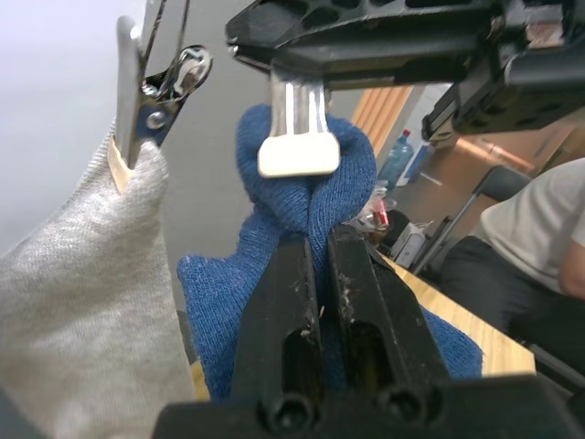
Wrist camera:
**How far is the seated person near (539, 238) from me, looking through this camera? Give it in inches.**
35.9in.

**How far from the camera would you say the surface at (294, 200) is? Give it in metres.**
The depth is 0.099m.

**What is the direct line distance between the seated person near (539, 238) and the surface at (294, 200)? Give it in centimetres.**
Roughly 102.0cm.

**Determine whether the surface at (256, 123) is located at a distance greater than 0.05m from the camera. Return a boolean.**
True

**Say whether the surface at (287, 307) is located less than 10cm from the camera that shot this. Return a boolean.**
True

